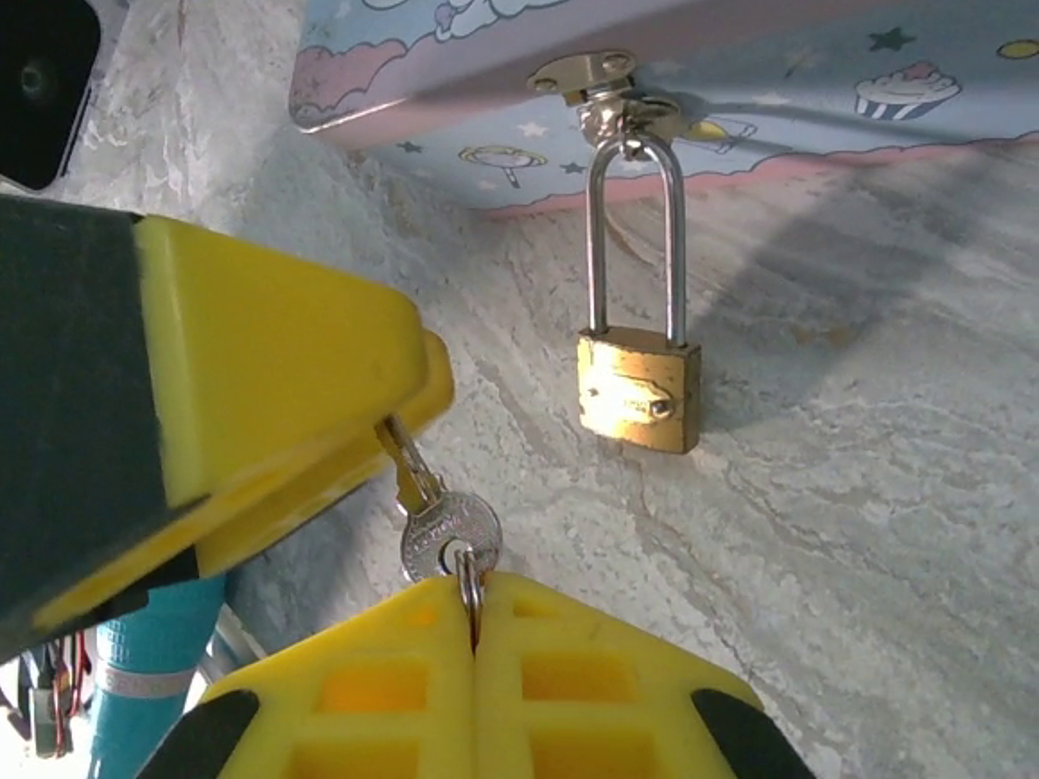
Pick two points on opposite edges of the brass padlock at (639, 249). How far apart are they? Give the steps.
Physical size: about 7.1 cm
Endpoints: (639, 135), (639, 444)
Apparent size = 444 - 135 = 309 px
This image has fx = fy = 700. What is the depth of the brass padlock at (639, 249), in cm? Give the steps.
Depth = focal length * physical size / apparent size = 700 * 7.1 / 309 = 16.1 cm
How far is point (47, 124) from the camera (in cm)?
13.2
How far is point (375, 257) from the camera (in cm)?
26.7
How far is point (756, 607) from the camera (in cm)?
15.3
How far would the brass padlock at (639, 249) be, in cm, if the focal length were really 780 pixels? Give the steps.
Depth = focal length * physical size / apparent size = 780 * 7.1 / 309 = 17.9 cm
